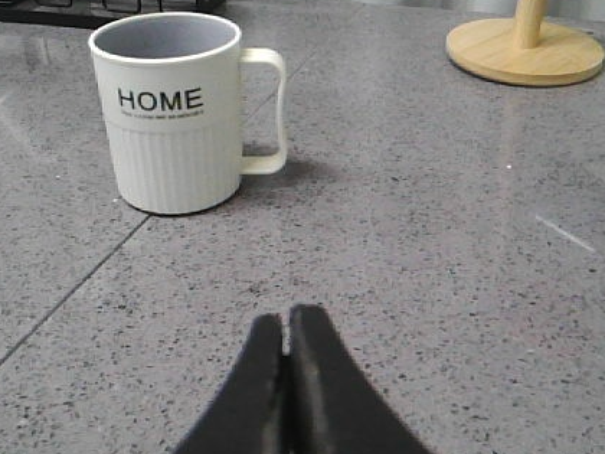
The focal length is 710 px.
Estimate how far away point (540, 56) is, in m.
0.58
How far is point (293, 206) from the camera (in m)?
0.41
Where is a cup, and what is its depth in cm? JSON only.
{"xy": [164, 67], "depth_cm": 35.5}
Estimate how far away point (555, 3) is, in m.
0.75
